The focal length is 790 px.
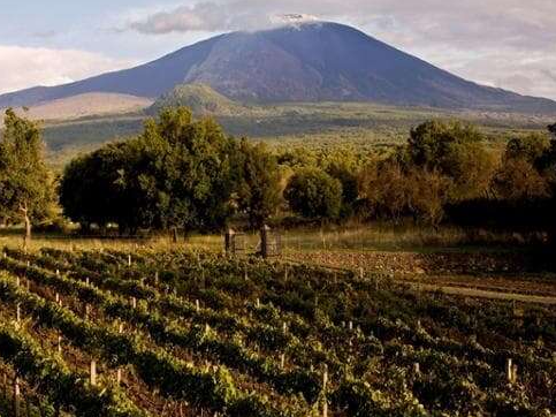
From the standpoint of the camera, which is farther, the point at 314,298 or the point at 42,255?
the point at 42,255

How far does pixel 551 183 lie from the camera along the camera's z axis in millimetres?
42018

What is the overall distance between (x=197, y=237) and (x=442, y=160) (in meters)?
22.2

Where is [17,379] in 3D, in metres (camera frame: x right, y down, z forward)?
(-5.84, 3.84, 17.53)

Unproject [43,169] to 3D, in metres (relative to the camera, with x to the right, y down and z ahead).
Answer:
(-15.45, -2.54, 51.52)

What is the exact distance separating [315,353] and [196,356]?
3.08 m

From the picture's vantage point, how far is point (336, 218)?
67933 millimetres

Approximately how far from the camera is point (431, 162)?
6546 cm

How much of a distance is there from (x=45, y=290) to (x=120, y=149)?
33.9 metres

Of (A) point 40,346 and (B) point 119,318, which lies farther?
(B) point 119,318

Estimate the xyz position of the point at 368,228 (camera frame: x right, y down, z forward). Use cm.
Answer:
(655, 146, 5738)

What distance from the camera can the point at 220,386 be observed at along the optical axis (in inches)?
571

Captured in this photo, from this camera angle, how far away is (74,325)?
70.2 ft

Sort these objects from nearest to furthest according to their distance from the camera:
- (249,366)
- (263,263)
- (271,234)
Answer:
(249,366), (263,263), (271,234)

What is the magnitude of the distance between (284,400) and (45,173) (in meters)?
39.5

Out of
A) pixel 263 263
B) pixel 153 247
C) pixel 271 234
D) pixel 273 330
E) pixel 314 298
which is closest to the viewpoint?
pixel 273 330

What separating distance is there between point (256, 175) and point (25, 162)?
20.3 meters

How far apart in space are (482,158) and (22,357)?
50335 millimetres

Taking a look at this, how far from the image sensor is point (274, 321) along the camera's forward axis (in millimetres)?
24152

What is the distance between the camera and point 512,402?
1517 centimetres

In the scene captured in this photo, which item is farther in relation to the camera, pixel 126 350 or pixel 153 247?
pixel 153 247

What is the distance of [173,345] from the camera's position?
20871 mm

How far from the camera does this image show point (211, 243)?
50.8 metres
